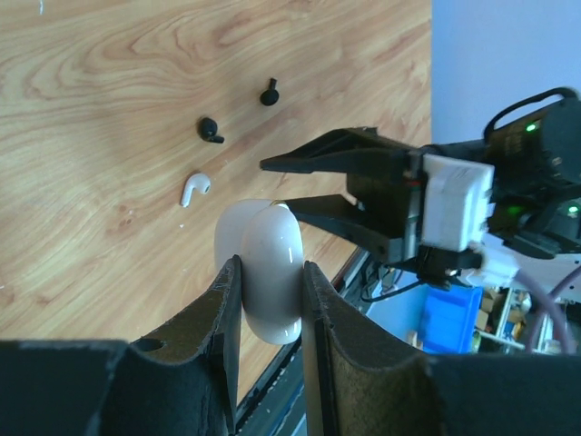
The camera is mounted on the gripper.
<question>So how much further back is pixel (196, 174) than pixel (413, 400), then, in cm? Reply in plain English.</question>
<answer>Approximately 28.2 cm.</answer>
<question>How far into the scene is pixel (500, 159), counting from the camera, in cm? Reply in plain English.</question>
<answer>Somewhere near 28.8 cm.</answer>
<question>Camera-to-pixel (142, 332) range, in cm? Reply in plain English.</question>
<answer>The depth is 31.3 cm.</answer>
